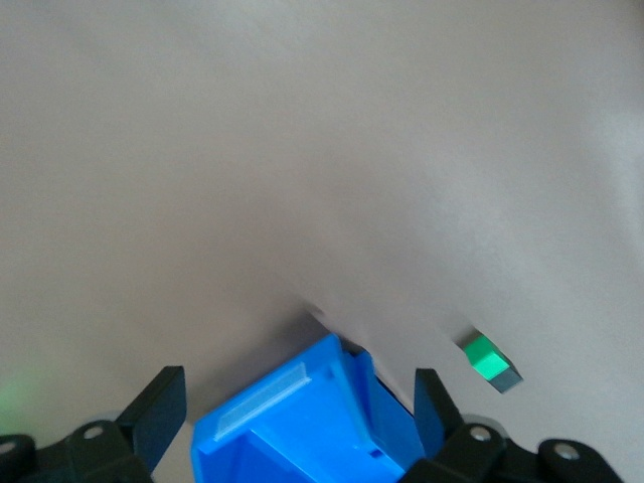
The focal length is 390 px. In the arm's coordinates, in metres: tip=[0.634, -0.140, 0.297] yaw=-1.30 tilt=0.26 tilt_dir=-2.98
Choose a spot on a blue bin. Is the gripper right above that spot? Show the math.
Blue bin: at (318, 422)
Spot straight below the gripper: (321, 216)
Offset right in the picture ≈ -0.012 m
Offset up in the picture ≈ -0.300 m
Picture right, in the arm's axes = (cos(yaw), sin(yaw)) = (cos(-1.30), sin(-1.30)) = (0.267, -0.964)
Picture up, in the arm's axes = (-sin(yaw), cos(yaw)) = (0.964, 0.267)
Move = offset right × picture right + offset up × picture up = -0.012 × (0.267, -0.964) + (-0.300) × (0.964, 0.267) = (-0.292, -0.069) m
New position = tip + move = (0.634, -0.140) + (-0.292, -0.069) = (0.342, -0.209) m
Length of the move = √((-0.292)² + (-0.069)²) = 0.300 m
Lined up (within 0.02 m)? 0.300 ≥ 0.02, so no
